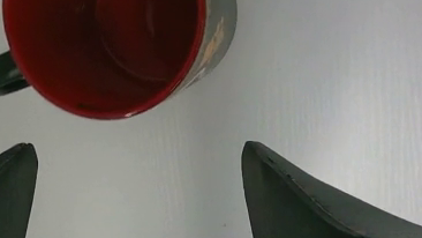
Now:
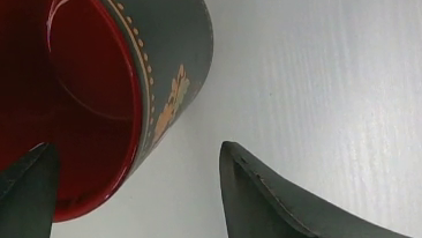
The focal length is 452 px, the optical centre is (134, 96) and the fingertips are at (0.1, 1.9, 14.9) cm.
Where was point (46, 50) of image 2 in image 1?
[97, 11]
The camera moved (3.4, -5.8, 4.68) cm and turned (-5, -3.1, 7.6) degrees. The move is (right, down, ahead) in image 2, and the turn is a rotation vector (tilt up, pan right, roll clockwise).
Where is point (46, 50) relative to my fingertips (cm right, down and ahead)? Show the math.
Same point in image 1: (97, 11)
Lens distortion: small
Without the rotation = (97, 11) rotated by (5, 3.1, -7.6) degrees = (107, -26)
Disparity in y = -26 - 50 = -76 px
Pixels from centre = -26 - 96 = -122 px
Depth = (focal length × move down - pixels from centre × move ahead) / disparity = (452 × (-5.8) - (-122) × 4.68) / (-76) = (-2621.6 - (-570.96)) / (-76) = -2050.64 / (-76) = 27.0 cm
Right of the camera = (x - centre x) × depth / focal length = (46 - 134) × 27.0 / 452 = -5.3 cm
Down from the camera = (y - centre y) × depth / focal length = (50 - 96) × 27.0 / 452 = -2.7 cm
From the fingertips = (right, down, depth) - fingertips = (-5.3, -2.7, 27.0) - (0.1, 1.9, 14.9) = (-5.4, -4.6, 12.1) cm
Between the fingers? no
